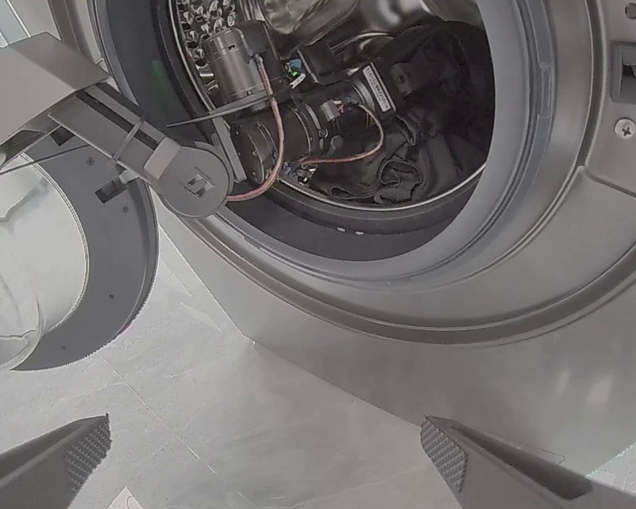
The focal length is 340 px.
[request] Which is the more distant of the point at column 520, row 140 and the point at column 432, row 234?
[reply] point at column 432, row 234
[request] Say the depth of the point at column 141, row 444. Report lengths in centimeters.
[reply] 53.7
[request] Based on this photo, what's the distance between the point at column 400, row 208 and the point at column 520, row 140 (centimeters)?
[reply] 16.5
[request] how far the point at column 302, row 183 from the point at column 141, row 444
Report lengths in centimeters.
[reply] 57.9
